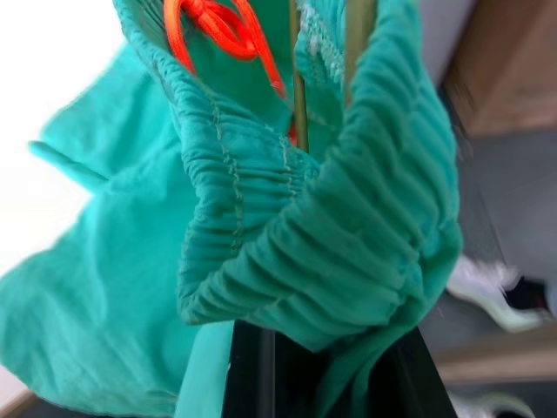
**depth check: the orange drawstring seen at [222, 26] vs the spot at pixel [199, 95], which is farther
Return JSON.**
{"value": "orange drawstring seen at [222, 26]"}

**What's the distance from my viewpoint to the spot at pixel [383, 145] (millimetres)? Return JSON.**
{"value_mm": 53}

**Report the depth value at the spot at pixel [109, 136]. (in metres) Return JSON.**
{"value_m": 0.199}

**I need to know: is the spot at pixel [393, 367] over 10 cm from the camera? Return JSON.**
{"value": false}

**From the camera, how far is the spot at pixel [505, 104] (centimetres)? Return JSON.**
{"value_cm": 89.3}

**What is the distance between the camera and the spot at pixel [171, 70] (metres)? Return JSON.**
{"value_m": 0.082}

